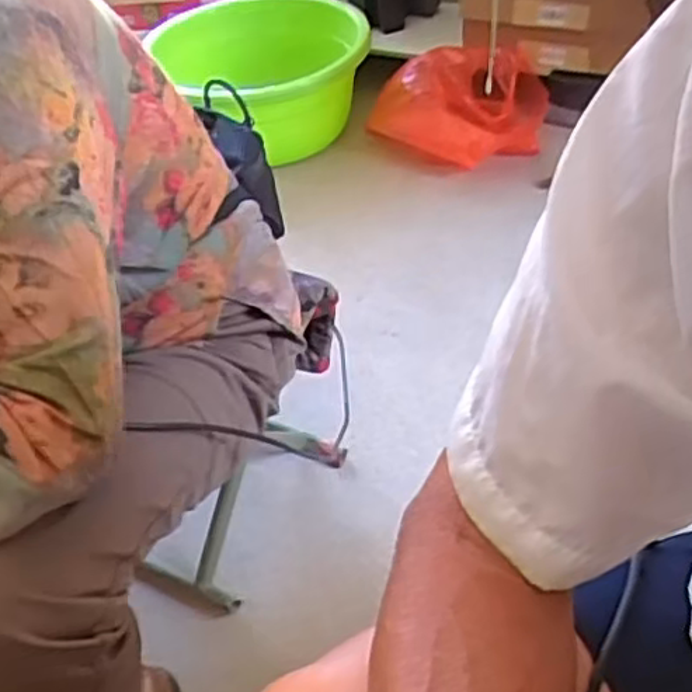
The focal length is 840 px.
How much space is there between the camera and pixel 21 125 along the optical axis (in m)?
0.46

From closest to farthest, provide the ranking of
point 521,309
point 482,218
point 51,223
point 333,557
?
point 521,309, point 51,223, point 333,557, point 482,218

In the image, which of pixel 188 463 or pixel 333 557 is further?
pixel 333 557

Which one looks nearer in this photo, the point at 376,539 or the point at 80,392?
the point at 80,392

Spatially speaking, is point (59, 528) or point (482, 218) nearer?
point (59, 528)

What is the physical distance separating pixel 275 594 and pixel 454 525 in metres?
0.66

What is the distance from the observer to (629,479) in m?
0.31

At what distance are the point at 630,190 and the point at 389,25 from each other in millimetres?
1557

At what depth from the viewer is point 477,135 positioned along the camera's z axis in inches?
56.64

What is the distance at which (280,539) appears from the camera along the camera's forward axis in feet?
3.35

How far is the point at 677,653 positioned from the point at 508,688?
150mm

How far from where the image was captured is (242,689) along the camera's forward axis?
0.91 metres

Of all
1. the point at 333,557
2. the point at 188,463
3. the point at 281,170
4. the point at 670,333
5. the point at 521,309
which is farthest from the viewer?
the point at 281,170

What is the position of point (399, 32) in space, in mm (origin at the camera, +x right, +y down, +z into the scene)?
(108, -635, 1703)

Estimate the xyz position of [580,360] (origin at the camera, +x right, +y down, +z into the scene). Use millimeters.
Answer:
(81, 5, 288)

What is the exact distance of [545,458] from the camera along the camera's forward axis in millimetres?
320

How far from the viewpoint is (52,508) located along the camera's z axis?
1.621 feet

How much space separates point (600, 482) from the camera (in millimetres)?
308

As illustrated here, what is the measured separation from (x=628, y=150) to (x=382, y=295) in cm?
103.9

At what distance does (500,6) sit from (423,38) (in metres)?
0.31

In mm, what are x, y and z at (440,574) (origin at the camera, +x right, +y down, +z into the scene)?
(39, 95, 345)

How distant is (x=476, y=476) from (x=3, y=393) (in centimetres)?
28.1

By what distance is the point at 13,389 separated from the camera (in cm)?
47.5
